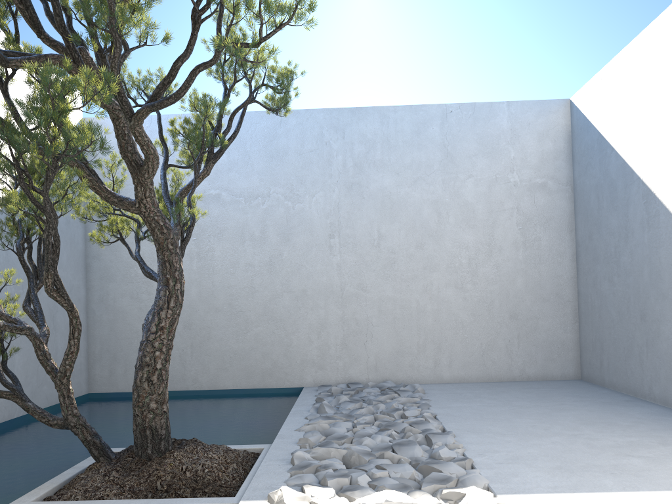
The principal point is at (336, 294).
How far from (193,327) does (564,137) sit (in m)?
4.10

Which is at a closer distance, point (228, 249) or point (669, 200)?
point (669, 200)

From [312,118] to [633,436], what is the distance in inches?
159

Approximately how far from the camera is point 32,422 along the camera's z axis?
15.0 feet

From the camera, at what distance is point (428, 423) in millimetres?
3651

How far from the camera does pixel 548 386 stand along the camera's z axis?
5282 millimetres

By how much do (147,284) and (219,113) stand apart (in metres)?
2.93

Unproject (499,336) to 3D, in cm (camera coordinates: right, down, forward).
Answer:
(160, 41, 567)

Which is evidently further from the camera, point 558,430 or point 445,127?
point 445,127

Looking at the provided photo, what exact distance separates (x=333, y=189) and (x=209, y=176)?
1.24 m

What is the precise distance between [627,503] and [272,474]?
152cm

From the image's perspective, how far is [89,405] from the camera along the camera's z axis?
532 centimetres

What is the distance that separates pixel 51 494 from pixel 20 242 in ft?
4.34

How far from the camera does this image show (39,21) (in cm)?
245

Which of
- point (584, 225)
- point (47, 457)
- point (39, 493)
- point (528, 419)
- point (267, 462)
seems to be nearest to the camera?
point (39, 493)

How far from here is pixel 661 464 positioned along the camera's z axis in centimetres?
272

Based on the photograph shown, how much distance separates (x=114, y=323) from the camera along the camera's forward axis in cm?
577

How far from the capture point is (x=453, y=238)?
5.70 m

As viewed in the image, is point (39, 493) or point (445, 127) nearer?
point (39, 493)

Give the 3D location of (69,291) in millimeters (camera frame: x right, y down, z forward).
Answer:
(-2496, -23, 5431)

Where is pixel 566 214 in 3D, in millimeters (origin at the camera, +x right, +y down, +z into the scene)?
(2258, -782, 5682)

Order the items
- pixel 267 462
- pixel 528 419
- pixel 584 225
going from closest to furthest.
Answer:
pixel 267 462
pixel 528 419
pixel 584 225

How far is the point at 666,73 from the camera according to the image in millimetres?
3998
